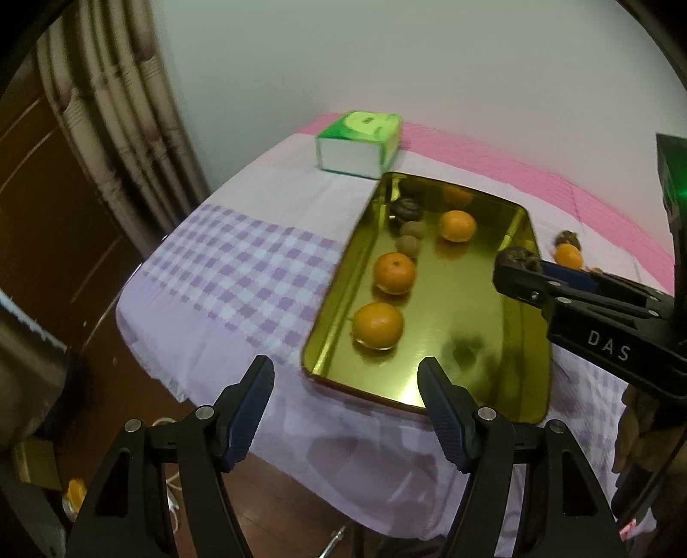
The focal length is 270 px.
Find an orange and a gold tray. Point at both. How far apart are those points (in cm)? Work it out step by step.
Orange: at (378, 322), depth: about 18.8 cm
Gold tray: at (487, 340), depth: about 20.7 cm
Gap across the image: about 10.5 cm
Depth gap = 20.7 - 18.8 = 1.9 cm
Straight-line distance = sqrt(gap across the image^2 + depth gap^2) = sqrt(10.5^2 + 1.9^2) = 10.7 cm
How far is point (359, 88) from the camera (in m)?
0.452
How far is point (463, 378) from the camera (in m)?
0.190
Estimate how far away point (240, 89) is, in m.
0.551
